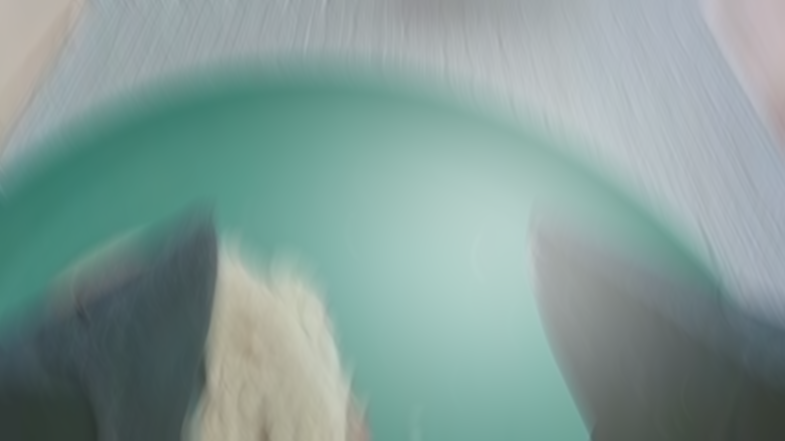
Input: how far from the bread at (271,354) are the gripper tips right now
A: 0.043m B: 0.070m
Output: B
